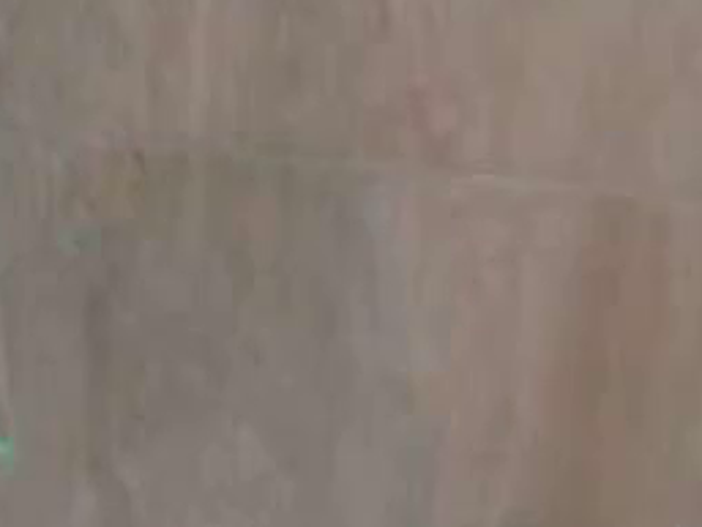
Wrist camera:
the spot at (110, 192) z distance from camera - 13.7 inches.
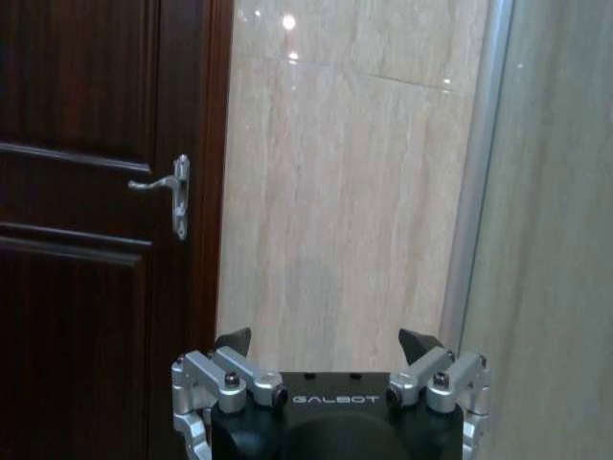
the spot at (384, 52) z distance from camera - 24.5 inches.
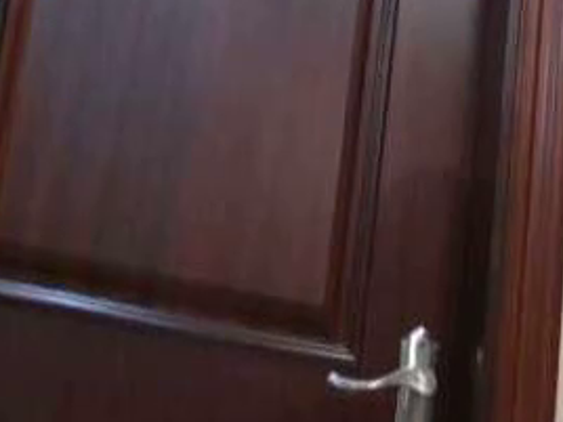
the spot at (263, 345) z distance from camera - 29.7 inches.
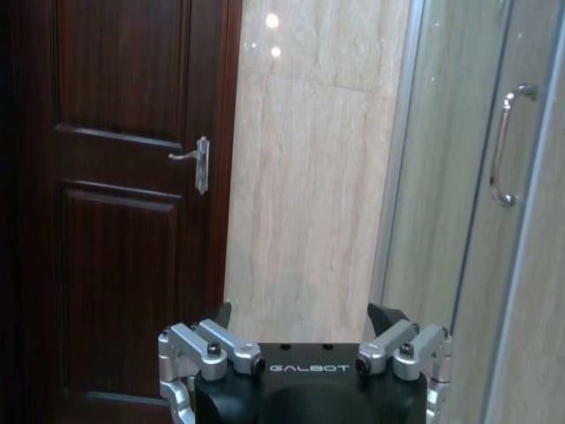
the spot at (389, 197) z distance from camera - 36.2 inches.
